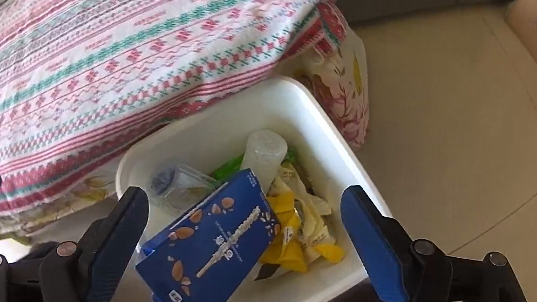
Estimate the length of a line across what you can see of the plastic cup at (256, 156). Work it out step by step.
True span ~ 4.8 cm
Endpoints: (244, 151), (280, 167)
Apparent span = sqrt((280 - 244)**2 + (167 - 151)**2) = 39 px
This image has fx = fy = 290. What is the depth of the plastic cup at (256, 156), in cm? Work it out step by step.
Distance from the camera = focal length * true span / apparent span = 290 * 4.8 / 39 = 35.7 cm
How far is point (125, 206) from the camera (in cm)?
10.1
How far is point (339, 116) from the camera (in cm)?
36.3
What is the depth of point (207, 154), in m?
0.356
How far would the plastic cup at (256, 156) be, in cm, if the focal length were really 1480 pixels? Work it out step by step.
Distance from the camera = focal length * true span / apparent span = 1480 * 4.8 / 39 = 182.2 cm
